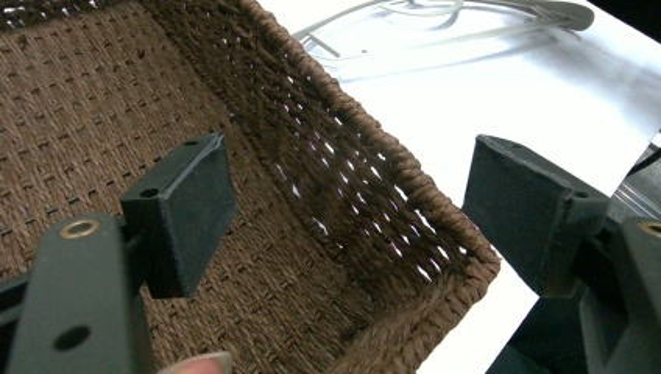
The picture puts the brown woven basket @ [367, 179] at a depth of 156 millimeters.
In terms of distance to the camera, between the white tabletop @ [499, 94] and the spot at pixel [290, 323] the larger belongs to the white tabletop @ [499, 94].
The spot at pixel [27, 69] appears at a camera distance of 261 millimeters.
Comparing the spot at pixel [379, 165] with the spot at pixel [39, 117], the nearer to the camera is the spot at pixel [379, 165].
